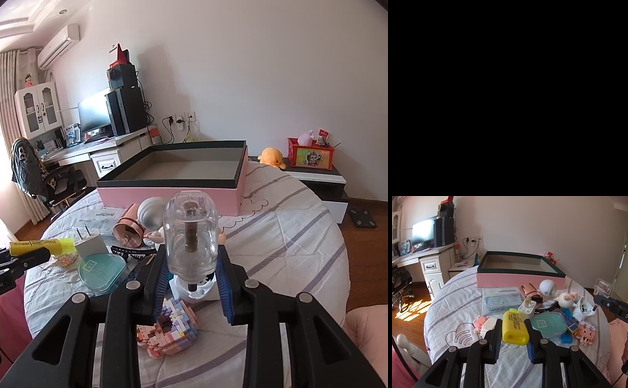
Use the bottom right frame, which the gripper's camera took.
The image puts the white plug located at x=527, y=308 at a depth of 0.170m.
The image puts the bed located at x=451, y=302 at a depth of 0.223m.
The image puts the floss packet located at x=502, y=299 at a depth of 0.219m.
The image puts the yellow highlighter located at x=515, y=328 at a depth of 0.086m.
